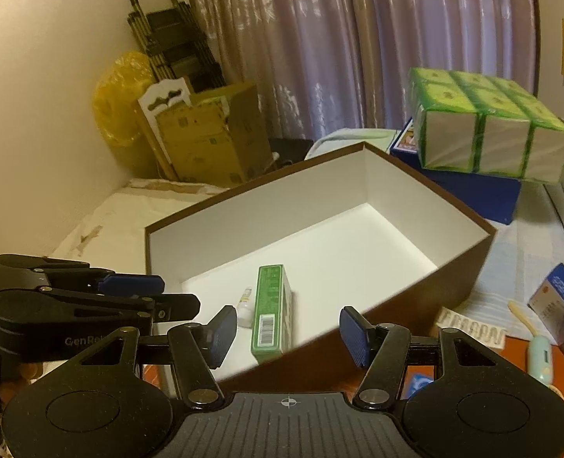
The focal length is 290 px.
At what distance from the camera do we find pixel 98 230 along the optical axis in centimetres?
116.8

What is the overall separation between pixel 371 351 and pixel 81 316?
0.12 meters

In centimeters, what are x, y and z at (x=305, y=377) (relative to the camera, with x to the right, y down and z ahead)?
(2.0, 12.9, 23.0)

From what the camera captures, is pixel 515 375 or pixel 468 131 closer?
pixel 515 375

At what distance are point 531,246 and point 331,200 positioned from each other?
33.8cm

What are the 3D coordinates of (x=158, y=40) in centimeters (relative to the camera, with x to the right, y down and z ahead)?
(-70.8, -109.0, 131.0)

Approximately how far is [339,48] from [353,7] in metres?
0.25

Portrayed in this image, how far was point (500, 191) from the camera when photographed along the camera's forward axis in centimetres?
34.9

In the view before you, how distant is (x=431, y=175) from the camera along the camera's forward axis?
1.338 ft

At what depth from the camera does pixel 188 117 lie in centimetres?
108.7

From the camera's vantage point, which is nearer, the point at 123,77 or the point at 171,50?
the point at 123,77

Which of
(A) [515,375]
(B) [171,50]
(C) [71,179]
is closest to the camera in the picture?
(A) [515,375]

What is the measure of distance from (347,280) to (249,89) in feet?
3.17

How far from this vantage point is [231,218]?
39.9 cm

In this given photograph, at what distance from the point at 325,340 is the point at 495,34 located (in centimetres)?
141.6

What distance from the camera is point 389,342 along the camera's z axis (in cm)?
8.0

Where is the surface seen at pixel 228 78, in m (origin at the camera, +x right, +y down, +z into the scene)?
(-0.352, -0.988, 1.706)

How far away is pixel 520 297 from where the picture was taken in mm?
280

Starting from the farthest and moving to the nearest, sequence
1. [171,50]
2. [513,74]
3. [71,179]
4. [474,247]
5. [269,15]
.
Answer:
[171,50] → [269,15] → [71,179] → [513,74] → [474,247]

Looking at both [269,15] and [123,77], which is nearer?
[123,77]

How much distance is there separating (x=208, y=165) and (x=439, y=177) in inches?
39.13

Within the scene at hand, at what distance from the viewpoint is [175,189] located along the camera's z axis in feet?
4.12

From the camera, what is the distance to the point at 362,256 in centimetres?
39.9
